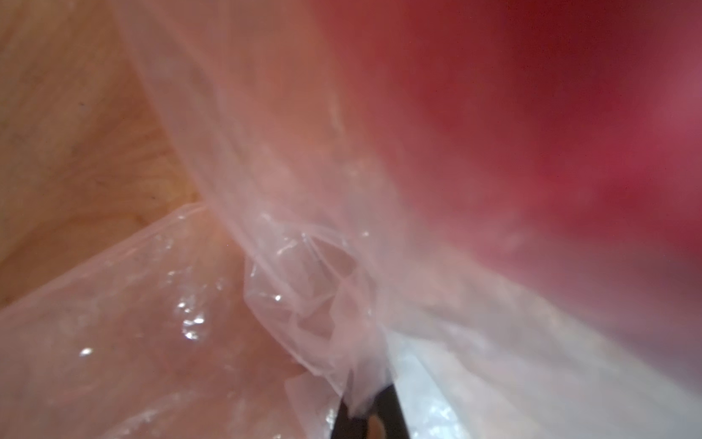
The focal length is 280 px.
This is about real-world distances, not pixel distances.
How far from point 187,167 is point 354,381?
8.2 centimetres

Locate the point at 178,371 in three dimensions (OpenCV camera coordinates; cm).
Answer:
(-6.2, 5.1, 10.8)

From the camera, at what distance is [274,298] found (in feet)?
0.330

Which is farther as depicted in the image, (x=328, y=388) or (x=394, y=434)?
(x=328, y=388)

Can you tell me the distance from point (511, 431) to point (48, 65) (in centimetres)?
19.7

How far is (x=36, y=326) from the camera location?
0.361 ft

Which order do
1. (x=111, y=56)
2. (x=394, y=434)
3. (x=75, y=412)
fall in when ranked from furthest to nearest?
(x=75, y=412) > (x=111, y=56) > (x=394, y=434)

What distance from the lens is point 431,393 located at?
0.333 feet

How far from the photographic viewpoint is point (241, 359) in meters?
0.105

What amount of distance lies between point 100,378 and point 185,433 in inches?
1.42

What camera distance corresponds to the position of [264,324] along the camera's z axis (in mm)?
102

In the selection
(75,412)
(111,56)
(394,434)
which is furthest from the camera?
(75,412)

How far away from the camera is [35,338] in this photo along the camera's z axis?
111 millimetres

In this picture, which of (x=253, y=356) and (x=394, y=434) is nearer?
(x=394, y=434)

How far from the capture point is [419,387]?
10.1 centimetres

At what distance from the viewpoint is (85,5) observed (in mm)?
91

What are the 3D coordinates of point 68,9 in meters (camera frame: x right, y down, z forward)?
(-0.089, -0.062, 0.092)

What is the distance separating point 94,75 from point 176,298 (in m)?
0.073

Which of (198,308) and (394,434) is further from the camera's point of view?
(198,308)

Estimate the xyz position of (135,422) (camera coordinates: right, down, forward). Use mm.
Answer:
(-79, 70, 113)

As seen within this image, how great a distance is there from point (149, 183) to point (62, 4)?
0.058m

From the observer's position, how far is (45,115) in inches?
3.86
